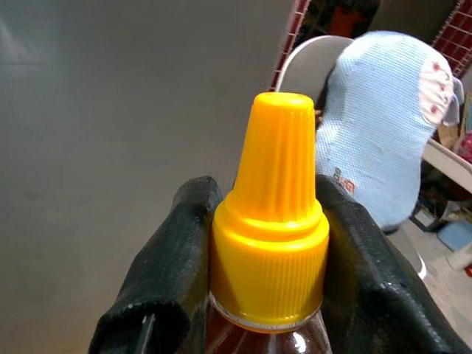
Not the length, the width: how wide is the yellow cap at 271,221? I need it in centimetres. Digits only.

2.5

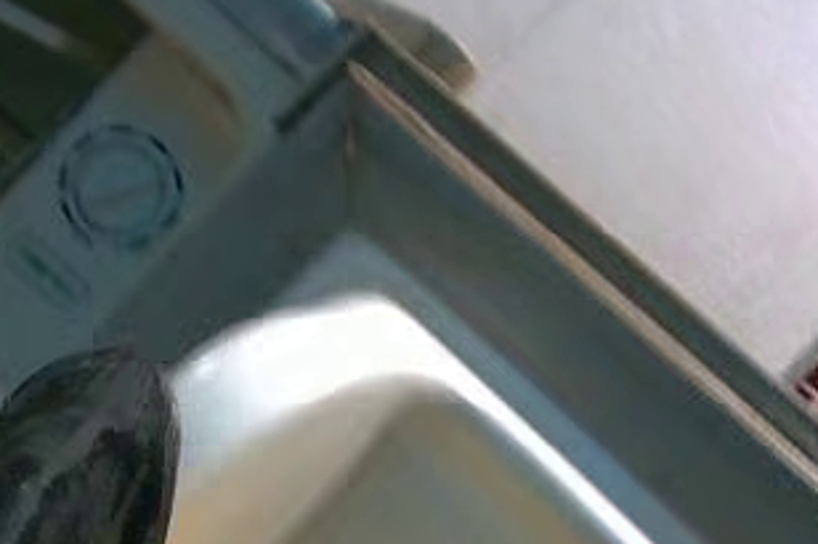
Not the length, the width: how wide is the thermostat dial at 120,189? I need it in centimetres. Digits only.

4.2

